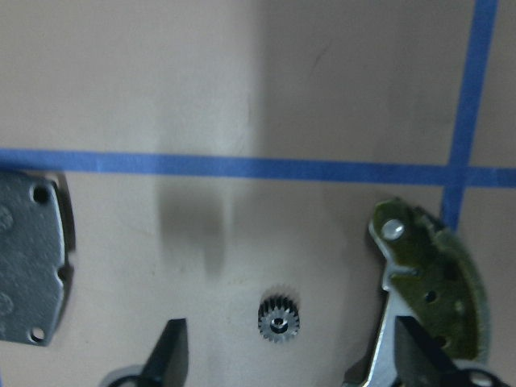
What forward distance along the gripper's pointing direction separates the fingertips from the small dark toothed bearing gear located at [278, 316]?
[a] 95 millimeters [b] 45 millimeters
b
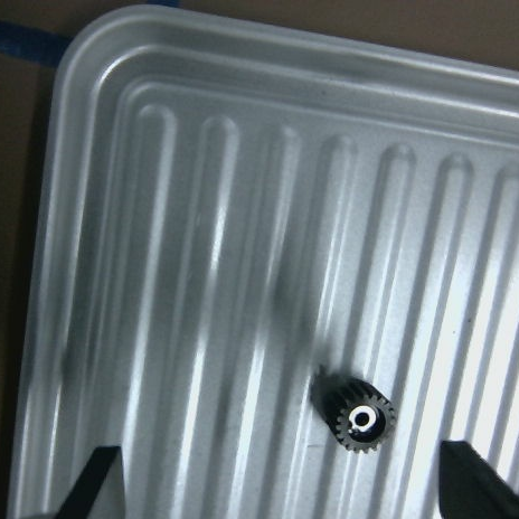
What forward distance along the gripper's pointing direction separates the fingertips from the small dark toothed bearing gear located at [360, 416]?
15 millimeters
